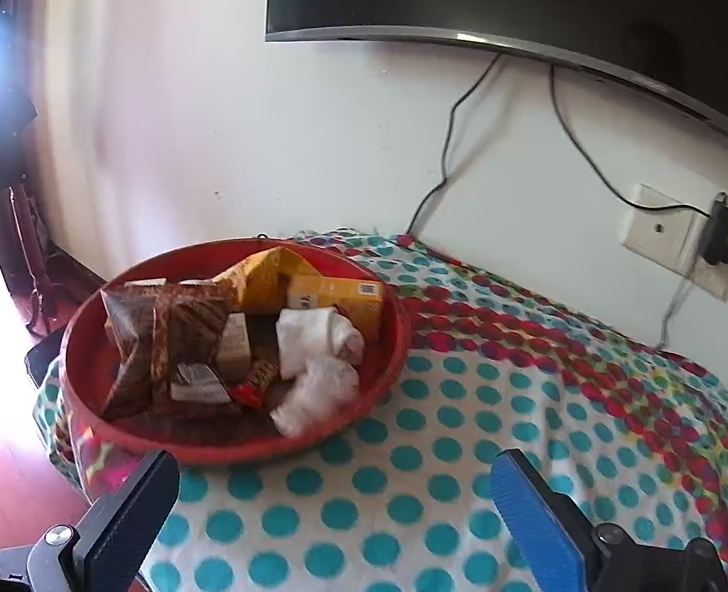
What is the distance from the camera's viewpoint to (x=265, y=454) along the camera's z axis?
0.21 metres

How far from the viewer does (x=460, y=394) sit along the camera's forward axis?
0.33 metres

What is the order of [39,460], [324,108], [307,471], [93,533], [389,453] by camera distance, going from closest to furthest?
1. [93,533]
2. [307,471]
3. [389,453]
4. [324,108]
5. [39,460]

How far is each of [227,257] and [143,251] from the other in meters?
0.81

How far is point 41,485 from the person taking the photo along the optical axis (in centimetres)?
66.3

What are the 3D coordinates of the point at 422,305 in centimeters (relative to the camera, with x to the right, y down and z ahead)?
(6.8, 1.1, 44.5)

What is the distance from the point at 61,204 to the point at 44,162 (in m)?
0.29

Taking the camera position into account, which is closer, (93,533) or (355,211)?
(93,533)

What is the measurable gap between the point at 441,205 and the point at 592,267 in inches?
8.95

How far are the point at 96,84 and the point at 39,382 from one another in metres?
1.00

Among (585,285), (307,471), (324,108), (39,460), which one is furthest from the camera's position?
(39,460)

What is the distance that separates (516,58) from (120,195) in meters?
1.15

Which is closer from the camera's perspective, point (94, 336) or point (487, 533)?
point (487, 533)

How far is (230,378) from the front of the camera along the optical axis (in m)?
0.30

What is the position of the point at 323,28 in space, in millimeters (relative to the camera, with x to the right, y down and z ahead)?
(-42, -342, 402)

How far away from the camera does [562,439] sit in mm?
288

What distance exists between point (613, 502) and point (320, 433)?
245 mm

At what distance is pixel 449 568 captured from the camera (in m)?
0.19

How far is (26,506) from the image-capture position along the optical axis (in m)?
0.59

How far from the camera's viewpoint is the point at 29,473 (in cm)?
67.9

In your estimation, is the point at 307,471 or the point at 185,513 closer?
the point at 185,513

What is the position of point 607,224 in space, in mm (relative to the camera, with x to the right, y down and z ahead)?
(310, -99, 416)

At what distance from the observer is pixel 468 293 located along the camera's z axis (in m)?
0.48
